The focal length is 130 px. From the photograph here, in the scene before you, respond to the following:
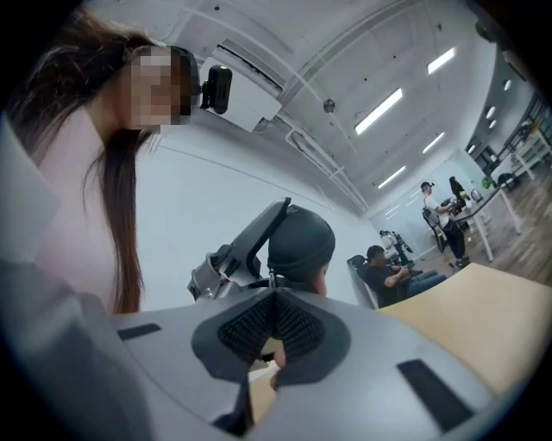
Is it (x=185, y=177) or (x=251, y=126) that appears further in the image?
(x=251, y=126)

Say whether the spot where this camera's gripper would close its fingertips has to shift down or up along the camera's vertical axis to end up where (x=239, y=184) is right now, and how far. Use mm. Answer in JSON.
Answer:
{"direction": "up", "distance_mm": 379}

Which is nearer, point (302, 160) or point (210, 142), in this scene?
point (210, 142)

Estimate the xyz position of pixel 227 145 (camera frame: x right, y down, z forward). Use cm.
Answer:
(-55.4, -87.9, 129.4)

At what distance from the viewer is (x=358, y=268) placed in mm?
1447

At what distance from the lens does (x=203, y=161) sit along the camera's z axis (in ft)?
3.008

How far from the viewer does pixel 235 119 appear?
125.7 cm

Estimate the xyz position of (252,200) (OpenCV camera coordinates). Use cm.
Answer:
(-19.5, -19.0, 103.7)

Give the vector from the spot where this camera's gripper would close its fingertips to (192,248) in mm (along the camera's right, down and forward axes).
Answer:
(-392, 66, 449)

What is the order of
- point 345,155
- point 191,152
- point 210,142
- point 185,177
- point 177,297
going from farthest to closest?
point 345,155 → point 210,142 → point 191,152 → point 185,177 → point 177,297

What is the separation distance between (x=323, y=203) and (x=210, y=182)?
77.20 inches

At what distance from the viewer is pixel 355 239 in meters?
2.515

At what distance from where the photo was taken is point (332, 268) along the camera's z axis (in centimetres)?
127.2

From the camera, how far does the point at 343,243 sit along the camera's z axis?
1885 mm

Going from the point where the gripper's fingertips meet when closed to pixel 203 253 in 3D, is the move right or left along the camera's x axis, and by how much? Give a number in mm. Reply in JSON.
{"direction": "left", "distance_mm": 348}

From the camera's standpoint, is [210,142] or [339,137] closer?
[210,142]

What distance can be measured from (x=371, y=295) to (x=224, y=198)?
2.345 m

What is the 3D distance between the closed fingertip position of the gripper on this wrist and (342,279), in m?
1.505

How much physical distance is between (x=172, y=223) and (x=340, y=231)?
2.226 meters

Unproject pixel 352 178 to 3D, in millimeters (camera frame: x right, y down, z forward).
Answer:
(2693, -1596, 4109)

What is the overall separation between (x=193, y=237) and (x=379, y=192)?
5.945m

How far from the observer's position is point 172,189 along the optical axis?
2.050ft

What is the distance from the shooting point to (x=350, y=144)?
7.137 feet

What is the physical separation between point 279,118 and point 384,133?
11.390 feet

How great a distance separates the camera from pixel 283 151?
7.721 feet

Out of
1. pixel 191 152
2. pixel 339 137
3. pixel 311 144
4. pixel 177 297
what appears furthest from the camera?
pixel 339 137

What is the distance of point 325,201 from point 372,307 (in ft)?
6.479
